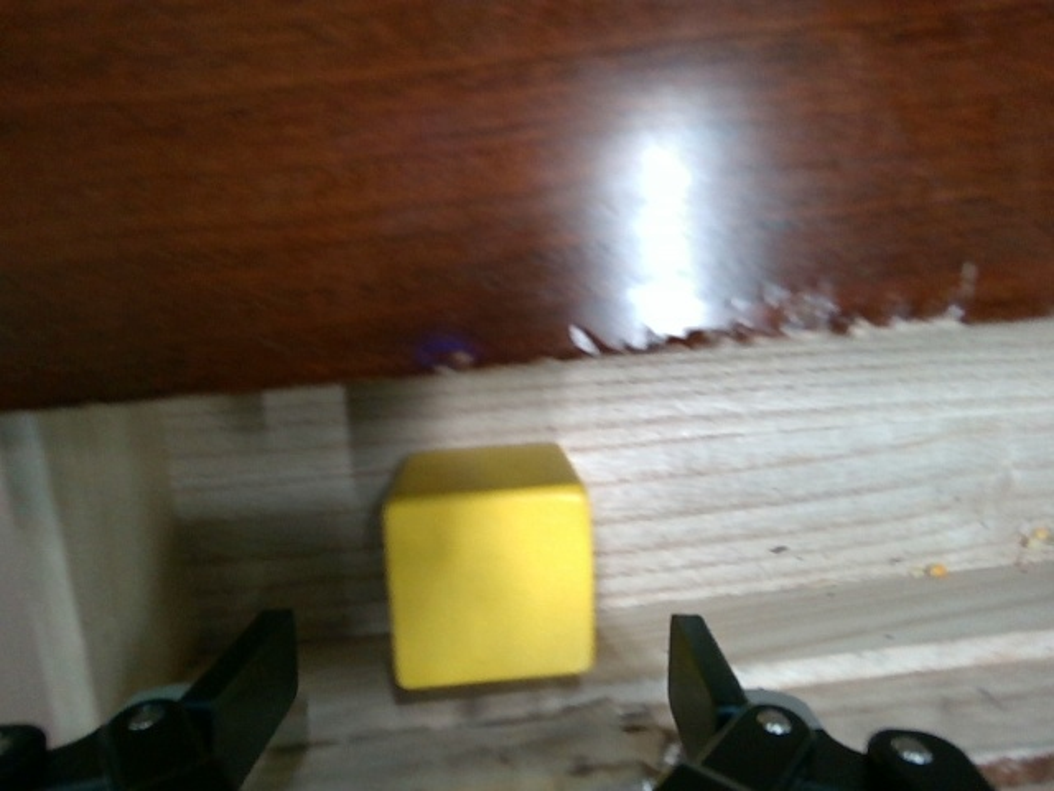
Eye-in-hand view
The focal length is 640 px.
> Measure the width of the block at pixel (x=489, y=566) from the image. Tell me briefly.
Measured across, the block at pixel (x=489, y=566) comes to 5 cm.
> How far does the block at pixel (x=489, y=566) lie from the point of view of this shot? Tell me briefly.
The block at pixel (x=489, y=566) has a depth from the camera of 16 cm.
